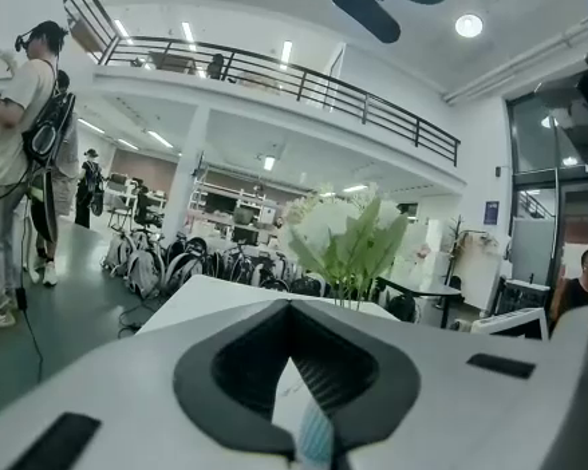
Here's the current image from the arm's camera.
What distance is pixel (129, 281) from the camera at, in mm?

Depth: 1486 mm.

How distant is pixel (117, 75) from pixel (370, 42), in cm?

Approximately 481.6 cm.

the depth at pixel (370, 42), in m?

Depth: 2.869 m.

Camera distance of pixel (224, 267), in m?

Approximately 2.224 m.

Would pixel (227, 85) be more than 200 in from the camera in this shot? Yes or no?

no

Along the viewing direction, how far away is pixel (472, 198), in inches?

About 131.4 in from the camera.

